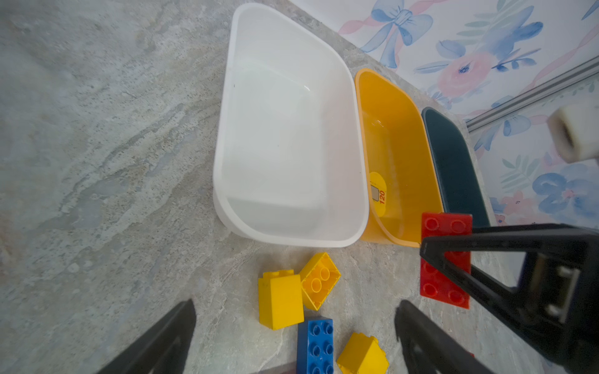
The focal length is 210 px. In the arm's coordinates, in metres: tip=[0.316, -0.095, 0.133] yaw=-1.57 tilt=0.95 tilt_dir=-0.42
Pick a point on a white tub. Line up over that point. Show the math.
White tub: pixel (290, 175)
Going straight down, the gripper lands at: (226, 296)
Gap right in the picture ≈ 0.063 m
Gap up in the picture ≈ 0.127 m
Picture right, in the arm's axes = (cos(yaw), sin(yaw)) = (cos(-1.57), sin(-1.57)) = (0.001, -1.000)
Picture up, in the arm's axes = (-sin(yaw), cos(yaw)) = (1.000, 0.001)
Move = gap right · picture right + gap up · picture up = 0.063 · (0.001, -1.000) + 0.127 · (1.000, 0.001) = (0.127, -0.063) m
Goal = tip + move = (0.316, -0.095) + (0.127, -0.063) = (0.443, -0.158) m
Distance to move = √(0.127² + (-0.063)²) = 0.142 m
Lined up before moving (within 0.02 m)? 0.142 ≥ 0.02, so no
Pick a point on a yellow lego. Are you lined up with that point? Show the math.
Yellow lego: pixel (279, 289)
Going straight down, the gripper lands at: (226, 296)
Gap right in the picture ≈ 0.038 m
Gap up in the picture ≈ 0.006 m
Picture right, in the arm's axes = (cos(yaw), sin(yaw)) = (cos(-1.57), sin(-1.57)) = (0.001, -1.000)
Picture up, in the arm's axes = (-sin(yaw), cos(yaw)) = (1.000, 0.001)
Move = gap right · picture right + gap up · picture up = 0.038 · (0.001, -1.000) + 0.006 · (1.000, 0.001) = (0.006, -0.038) m
Goal = tip + move = (0.316, -0.095) + (0.006, -0.038) = (0.322, -0.133) m
Distance to move = √(0.006² + (-0.038)²) = 0.038 m
Lined up (within 0.02 m)? 0.038 ≥ 0.02, so no
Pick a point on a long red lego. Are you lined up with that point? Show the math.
Long red lego: pixel (440, 223)
Going straight down, the gripper lands at: (226, 296)
Gap right in the picture ≈ 0.130 m
Gap up in the picture ≈ 0.051 m
Picture right, in the arm's axes = (cos(yaw), sin(yaw)) = (cos(-1.57), sin(-1.57)) = (0.001, -1.000)
Picture up, in the arm's axes = (-sin(yaw), cos(yaw)) = (1.000, 0.001)
Move = gap right · picture right + gap up · picture up = 0.130 · (0.001, -1.000) + 0.051 · (1.000, 0.001) = (0.051, -0.130) m
Goal = tip + move = (0.316, -0.095) + (0.051, -0.130) = (0.367, -0.225) m
Distance to move = √(0.051² + (-0.130)²) = 0.140 m
Lined up (within 0.02 m)? 0.140 ≥ 0.02, so no
